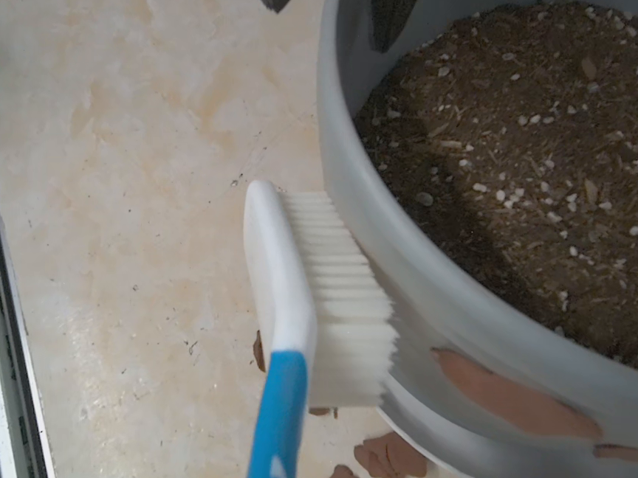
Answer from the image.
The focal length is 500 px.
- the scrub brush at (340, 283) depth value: 4.7 in.
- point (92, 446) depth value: 10.6 in.
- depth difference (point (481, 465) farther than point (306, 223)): 4.7 in.
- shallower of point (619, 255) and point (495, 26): Point (619, 255).
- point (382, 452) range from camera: 10.3 in.
